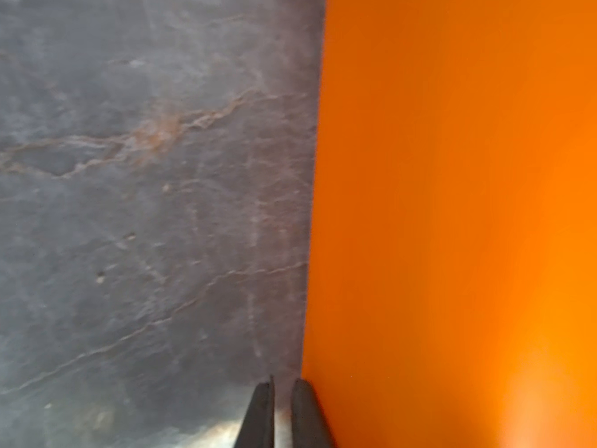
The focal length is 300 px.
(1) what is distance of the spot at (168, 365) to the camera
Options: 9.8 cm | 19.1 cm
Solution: 9.8 cm
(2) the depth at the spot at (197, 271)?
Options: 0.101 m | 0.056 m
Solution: 0.101 m
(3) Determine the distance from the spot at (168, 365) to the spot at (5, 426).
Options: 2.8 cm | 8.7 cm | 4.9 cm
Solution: 4.9 cm
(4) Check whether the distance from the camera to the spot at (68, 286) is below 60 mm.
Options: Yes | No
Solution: No
